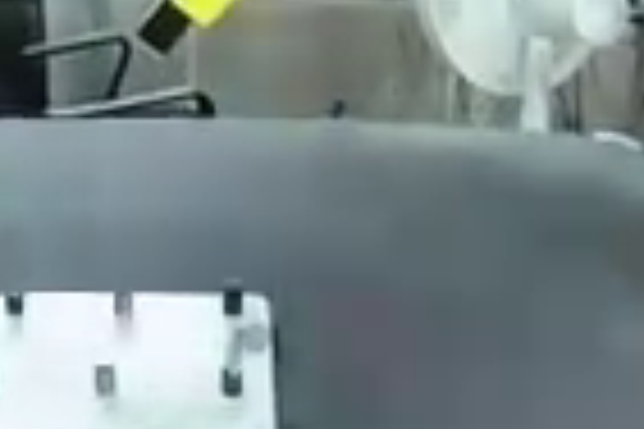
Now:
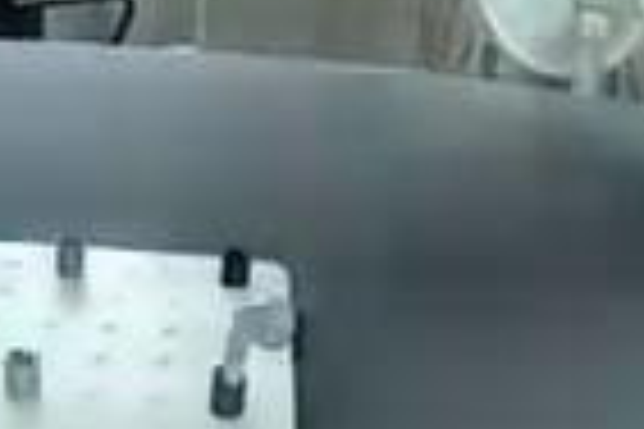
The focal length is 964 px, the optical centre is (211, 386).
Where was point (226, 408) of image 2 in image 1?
[231, 392]
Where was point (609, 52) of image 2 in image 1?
[555, 71]
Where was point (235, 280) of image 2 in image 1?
[233, 309]
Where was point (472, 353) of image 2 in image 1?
[394, 349]
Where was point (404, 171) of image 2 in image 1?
[356, 215]
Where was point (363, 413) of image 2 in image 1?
[319, 391]
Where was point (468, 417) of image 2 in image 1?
[387, 390]
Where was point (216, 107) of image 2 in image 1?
[213, 171]
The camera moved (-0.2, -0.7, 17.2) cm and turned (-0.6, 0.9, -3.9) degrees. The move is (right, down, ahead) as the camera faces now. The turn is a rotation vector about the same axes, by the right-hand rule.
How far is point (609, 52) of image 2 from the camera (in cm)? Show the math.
In image 1: (555, 71)
Lens distortion: too large to triangulate
Depth by eye ≈ 110.6 cm
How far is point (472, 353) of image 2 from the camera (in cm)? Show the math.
In image 1: (394, 349)
Lens distortion: too large to triangulate
Depth by eye ≈ 32.7 cm
